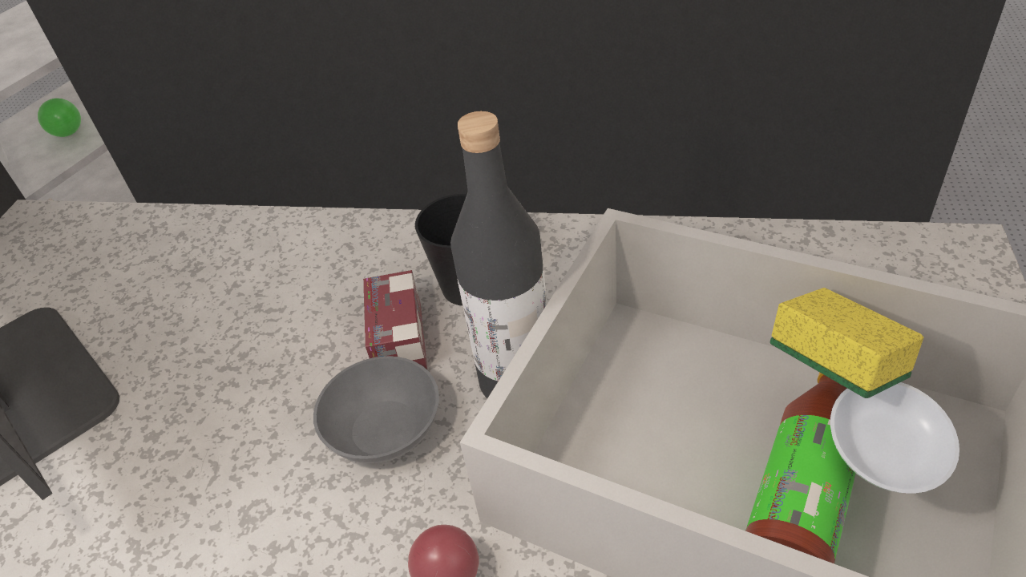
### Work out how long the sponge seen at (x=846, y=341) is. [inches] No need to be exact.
4

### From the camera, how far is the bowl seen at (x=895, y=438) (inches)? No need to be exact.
25

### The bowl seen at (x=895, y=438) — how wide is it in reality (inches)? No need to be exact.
4

